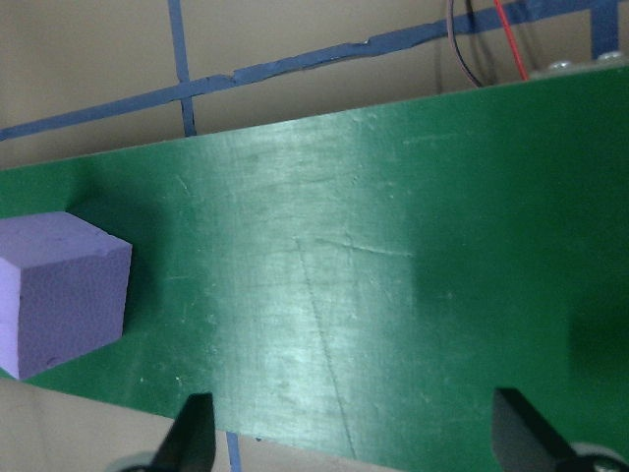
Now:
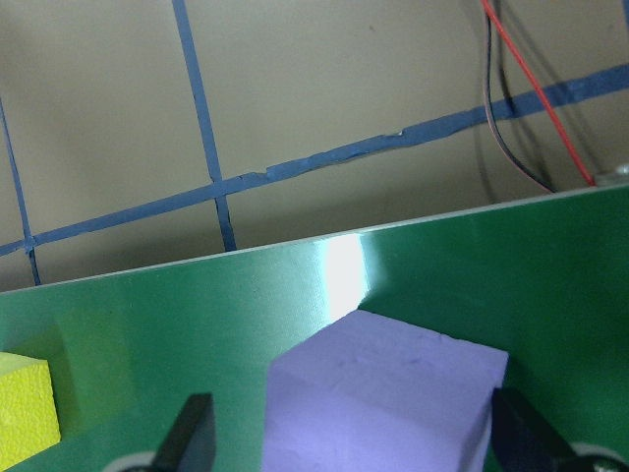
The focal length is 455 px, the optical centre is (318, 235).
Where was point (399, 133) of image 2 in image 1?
[365, 41]
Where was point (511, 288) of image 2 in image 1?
[440, 173]
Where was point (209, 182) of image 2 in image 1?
[176, 82]
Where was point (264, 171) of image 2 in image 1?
[232, 74]
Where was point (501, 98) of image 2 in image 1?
[463, 13]
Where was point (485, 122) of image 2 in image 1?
[445, 35]
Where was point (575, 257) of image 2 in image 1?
[499, 144]
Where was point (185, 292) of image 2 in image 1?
[140, 175]
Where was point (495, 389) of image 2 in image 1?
on the gripper
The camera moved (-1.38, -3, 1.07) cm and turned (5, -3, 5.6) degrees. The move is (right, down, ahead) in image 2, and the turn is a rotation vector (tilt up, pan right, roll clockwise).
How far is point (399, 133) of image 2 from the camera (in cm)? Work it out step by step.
Match in image 1: (365, 41)
Lens distortion: small
Corrected for the turn = (365, 41) rotated by (-5, 3, -5.6) degrees = (370, 81)
Parallax in y = 81 − 133 = -52 px
Pixels from centre = 81 − 235 = -154 px
Depth = (focal length × move down − pixels from centre × move ahead) ÷ parallax = (455 × (-3) − (-154) × 1.07) ÷ (-52) = (-1365 − (-164.78)) ÷ (-52) = -1200.22 ÷ (-52) = 23.1 cm
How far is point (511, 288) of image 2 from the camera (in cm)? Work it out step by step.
Match in image 1: (440, 173)
Lens distortion: small
Corrected for the turn = (440, 173) rotated by (-5, 3, -5.6) degrees = (460, 200)
Parallax in y = 200 − 288 = -88 px
Pixels from centre = 200 − 235 = -35 px
Depth = (focal length × move down − pixels from centre × move ahead) ÷ parallax = (455 × (-3) − (-35) × 1.07) ÷ (-88) = (-1365 − (-37.45)) ÷ (-88) = -1327.55 ÷ (-88) = 15.1 cm
